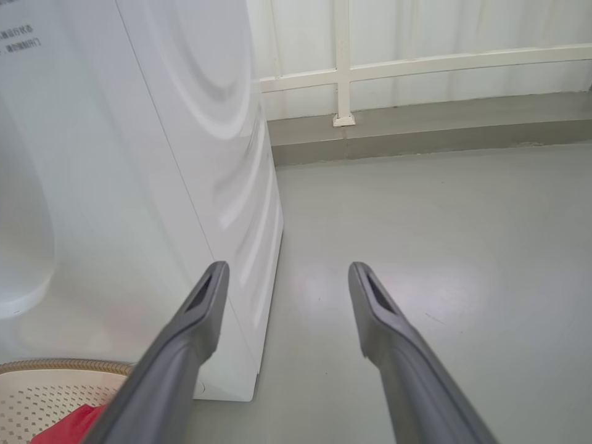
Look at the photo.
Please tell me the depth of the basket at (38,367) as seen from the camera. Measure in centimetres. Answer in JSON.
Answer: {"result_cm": 35.9}
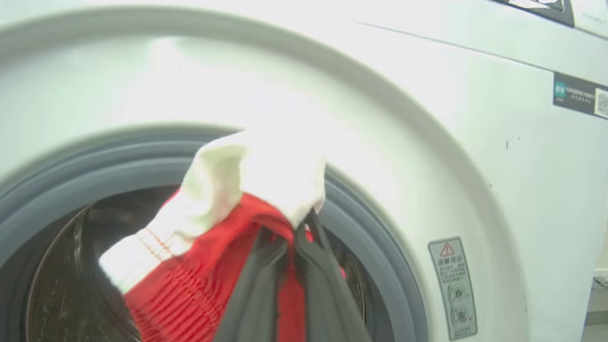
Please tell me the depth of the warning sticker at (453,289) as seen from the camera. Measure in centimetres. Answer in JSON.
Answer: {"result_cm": 20.1}
